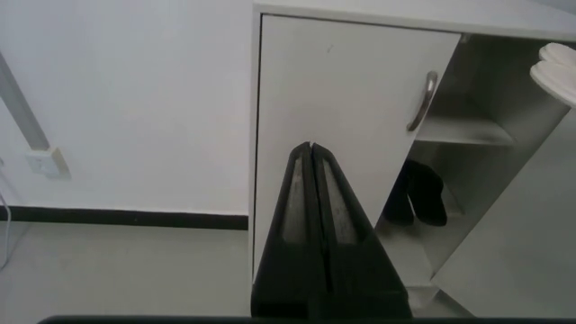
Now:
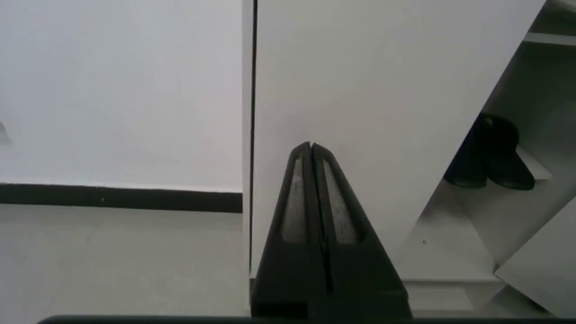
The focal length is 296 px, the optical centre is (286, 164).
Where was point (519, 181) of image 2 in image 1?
[436, 218]
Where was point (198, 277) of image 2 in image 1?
[213, 281]
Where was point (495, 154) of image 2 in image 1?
[425, 199]
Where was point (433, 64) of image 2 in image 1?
[361, 168]
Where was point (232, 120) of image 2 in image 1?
[240, 164]
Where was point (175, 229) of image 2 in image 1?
[194, 243]
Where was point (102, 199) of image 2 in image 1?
[136, 220]
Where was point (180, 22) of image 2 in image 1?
[204, 103]
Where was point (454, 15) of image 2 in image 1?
[369, 148]
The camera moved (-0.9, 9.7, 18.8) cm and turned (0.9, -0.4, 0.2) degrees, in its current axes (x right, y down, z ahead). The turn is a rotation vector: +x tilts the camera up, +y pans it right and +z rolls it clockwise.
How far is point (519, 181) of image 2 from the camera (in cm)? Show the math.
Match in image 1: (436, 218)
Lens distortion: small
Corrected for the turn = (436, 218) rotated by (-0.9, 0.4, -0.2) degrees = (439, 222)
Parallax in x = 439 - 519 = -80 px
Pixels from centre = 439 - 286 = 153 px
Depth = (focal length * move right - pixels from centre * move ahead) / parallax = (296 * (-0.9) - 153 * 18.8) / (-80) = (-266.4 - 2876.4) / (-80) = -3142.8 / (-80) = 39.3 cm
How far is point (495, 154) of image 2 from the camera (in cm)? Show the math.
Match in image 1: (425, 199)
Lens distortion: small
Corrected for the turn = (425, 199) rotated by (-0.9, 0.4, -0.2) degrees = (428, 203)
Parallax in x = 428 - 495 = -67 px
Pixels from centre = 428 - 286 = 142 px
Depth = (focal length * move right - pixels from centre * move ahead) / parallax = (296 * (-0.9) - 142 * 18.8) / (-67) = (-266.4 - 2669.6) / (-67) = -2936 / (-67) = 43.8 cm
